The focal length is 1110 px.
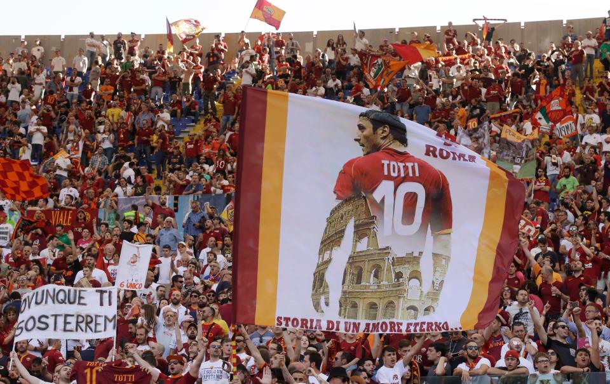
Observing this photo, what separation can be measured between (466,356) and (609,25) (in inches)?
776

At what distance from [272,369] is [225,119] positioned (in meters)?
15.4

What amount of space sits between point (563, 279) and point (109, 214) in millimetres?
10040

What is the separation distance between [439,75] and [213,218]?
10882 millimetres

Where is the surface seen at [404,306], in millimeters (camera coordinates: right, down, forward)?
(857, 991, 9609)

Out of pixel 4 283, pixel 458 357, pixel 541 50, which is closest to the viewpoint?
pixel 458 357

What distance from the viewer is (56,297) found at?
14.2 m

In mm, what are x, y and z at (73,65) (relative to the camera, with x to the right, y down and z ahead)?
(-7162, -3910, 34469)

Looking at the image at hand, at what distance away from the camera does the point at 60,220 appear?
71.9 feet

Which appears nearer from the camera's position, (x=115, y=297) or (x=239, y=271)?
(x=239, y=271)

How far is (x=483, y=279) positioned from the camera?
10.1 meters

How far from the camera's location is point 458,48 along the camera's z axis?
31.6 m

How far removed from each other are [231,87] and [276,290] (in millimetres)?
18978

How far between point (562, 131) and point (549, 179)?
9.62 feet

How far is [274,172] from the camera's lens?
9492 mm

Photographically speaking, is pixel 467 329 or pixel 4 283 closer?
pixel 467 329

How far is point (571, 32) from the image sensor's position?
3297 centimetres

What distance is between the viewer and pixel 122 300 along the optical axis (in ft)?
56.8

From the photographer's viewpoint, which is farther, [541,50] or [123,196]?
[541,50]

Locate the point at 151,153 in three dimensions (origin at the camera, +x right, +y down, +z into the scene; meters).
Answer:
(-3.64, -0.92, 26.47)

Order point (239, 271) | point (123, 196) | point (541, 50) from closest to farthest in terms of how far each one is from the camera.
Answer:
point (239, 271)
point (123, 196)
point (541, 50)

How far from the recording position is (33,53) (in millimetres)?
37469

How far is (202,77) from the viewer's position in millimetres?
30781
